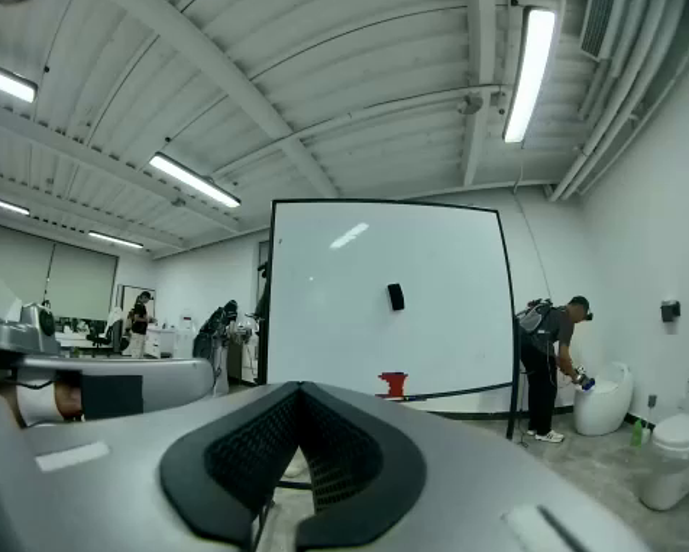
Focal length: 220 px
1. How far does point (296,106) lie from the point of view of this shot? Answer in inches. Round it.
~59 inches
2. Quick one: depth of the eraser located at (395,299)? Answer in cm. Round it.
~87 centimetres
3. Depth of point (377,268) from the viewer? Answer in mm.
~895 millimetres
